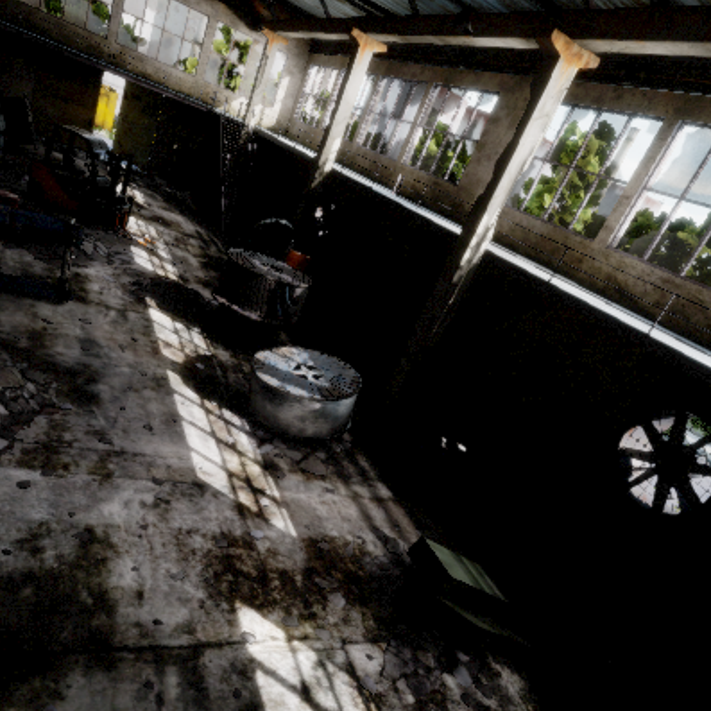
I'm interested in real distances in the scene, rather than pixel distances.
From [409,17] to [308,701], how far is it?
1646cm

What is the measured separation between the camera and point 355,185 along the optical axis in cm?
1854

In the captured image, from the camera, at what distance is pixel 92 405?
8670 millimetres

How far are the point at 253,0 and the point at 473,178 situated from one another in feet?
59.0

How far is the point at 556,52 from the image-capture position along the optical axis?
1129cm

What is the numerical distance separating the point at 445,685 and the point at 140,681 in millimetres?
3466

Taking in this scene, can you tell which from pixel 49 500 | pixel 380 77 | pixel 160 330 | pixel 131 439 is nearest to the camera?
pixel 49 500

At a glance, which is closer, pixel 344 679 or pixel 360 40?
pixel 344 679

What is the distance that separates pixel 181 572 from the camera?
6247 mm

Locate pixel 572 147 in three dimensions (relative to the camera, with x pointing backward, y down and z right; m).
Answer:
(-36.78, -11.92, 12.61)

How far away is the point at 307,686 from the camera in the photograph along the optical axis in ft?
18.2

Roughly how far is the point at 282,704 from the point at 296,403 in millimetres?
5264

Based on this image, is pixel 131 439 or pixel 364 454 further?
pixel 364 454

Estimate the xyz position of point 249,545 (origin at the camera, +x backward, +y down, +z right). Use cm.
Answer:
(-718, 252, -141)

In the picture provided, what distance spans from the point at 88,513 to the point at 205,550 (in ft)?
4.83

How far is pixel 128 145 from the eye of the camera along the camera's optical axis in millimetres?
30512

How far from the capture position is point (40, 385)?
8.30 metres

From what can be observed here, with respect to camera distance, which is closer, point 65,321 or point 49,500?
point 49,500

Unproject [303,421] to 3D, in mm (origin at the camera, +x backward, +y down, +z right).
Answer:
(-9959, 1231, -954)

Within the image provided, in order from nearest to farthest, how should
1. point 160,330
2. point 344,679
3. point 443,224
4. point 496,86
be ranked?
point 344,679 → point 160,330 → point 443,224 → point 496,86

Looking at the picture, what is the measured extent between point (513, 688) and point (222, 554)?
12.9ft

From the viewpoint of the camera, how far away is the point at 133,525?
6643mm

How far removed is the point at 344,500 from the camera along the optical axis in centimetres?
910
